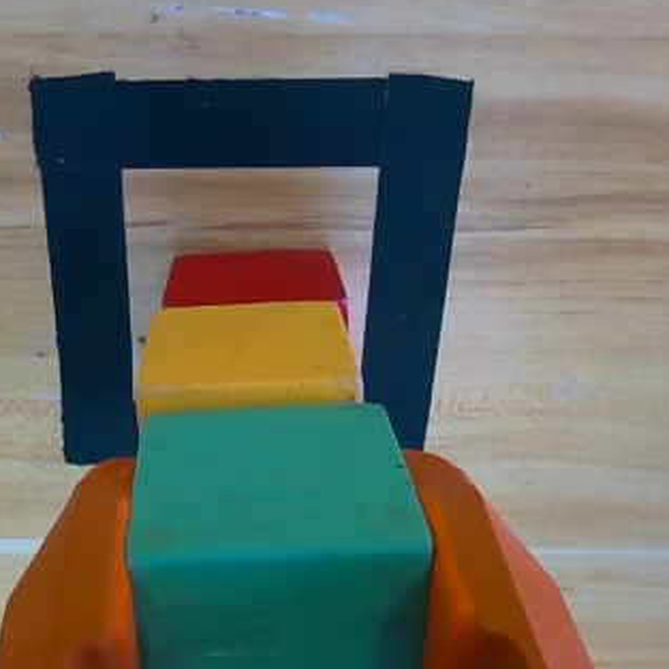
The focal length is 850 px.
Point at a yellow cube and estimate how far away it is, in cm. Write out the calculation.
Pixel: (268, 353)
Endpoints: (142, 365), (351, 346)
Size in pixels = √((351 - 142)² + (365 - 346)²) = 210 px
Actual size ≈ 3.8 cm
Distance = focal length × actual size / size in pixels = 850 × 3.8 / 210 = 15.4 cm
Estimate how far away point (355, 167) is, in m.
0.20
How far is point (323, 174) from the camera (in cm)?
20.3
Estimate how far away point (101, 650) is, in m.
0.10
